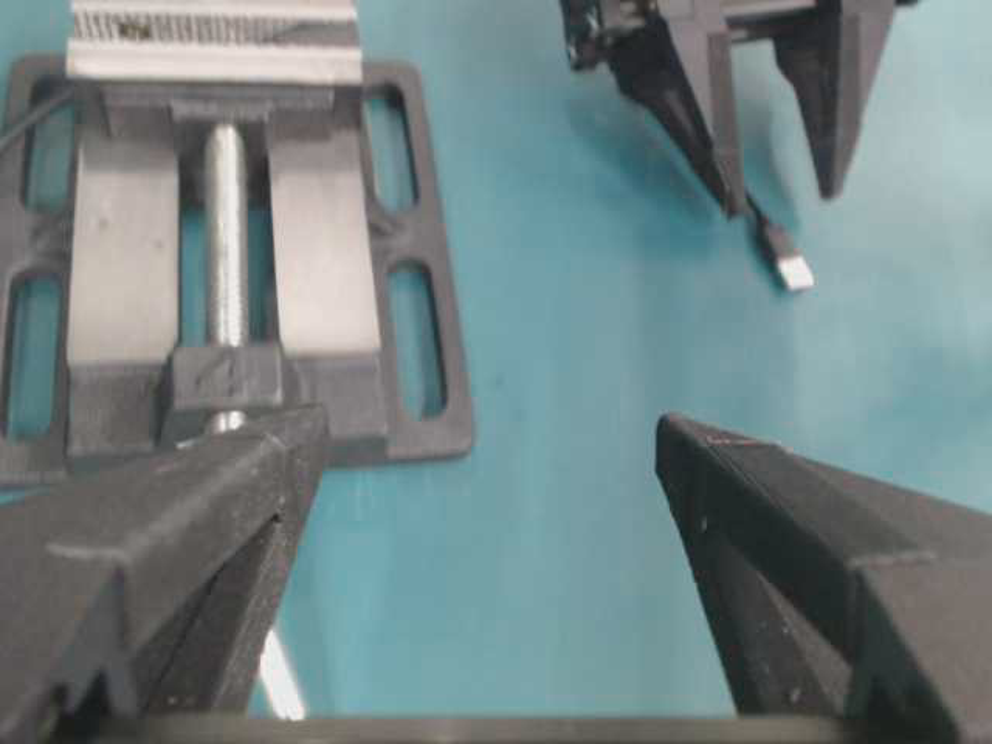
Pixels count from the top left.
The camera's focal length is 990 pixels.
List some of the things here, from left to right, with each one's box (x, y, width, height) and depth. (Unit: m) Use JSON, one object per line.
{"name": "white strip", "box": [67, 40, 296, 45], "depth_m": 0.346}
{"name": "white strip", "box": [259, 629, 48, 92], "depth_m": 0.303}
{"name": "white strip", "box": [778, 256, 37, 35], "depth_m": 0.413}

